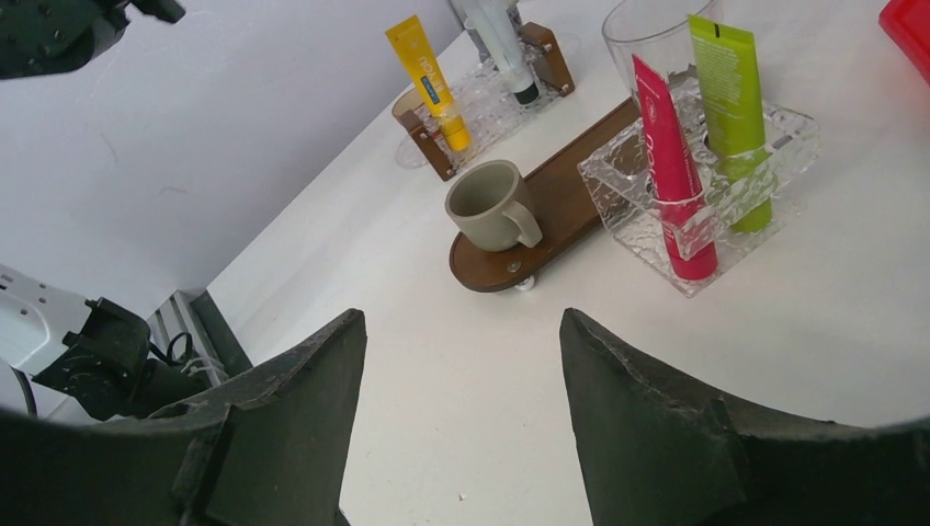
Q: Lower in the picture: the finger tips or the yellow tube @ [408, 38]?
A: the finger tips
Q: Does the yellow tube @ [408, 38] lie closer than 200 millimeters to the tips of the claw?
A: no
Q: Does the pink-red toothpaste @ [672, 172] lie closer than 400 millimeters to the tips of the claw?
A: yes
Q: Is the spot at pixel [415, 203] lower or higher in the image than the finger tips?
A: higher
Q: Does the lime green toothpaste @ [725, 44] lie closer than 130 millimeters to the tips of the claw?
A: no
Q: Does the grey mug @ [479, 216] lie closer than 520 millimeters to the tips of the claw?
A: yes
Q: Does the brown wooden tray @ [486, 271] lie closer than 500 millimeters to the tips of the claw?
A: yes
